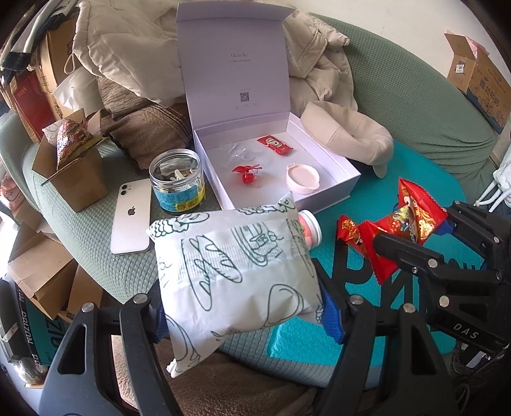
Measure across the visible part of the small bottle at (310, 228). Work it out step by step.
Real size: about 4.9 cm
Opposite edges: (305, 209), (316, 246)
Size in pixels = sqrt((316 - 305)^2 + (246 - 209)^2) = 39 px
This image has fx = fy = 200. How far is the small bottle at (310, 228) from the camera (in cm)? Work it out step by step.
Depth = focal length * real size / size in pixels = 200 * 4.9 / 39 = 25.1 cm
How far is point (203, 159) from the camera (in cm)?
31.9
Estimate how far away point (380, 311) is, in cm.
6.4
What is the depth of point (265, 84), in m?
0.342
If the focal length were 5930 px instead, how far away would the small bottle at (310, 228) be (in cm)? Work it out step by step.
Depth = focal length * real size / size in pixels = 5930 * 4.9 / 39 = 745.1 cm
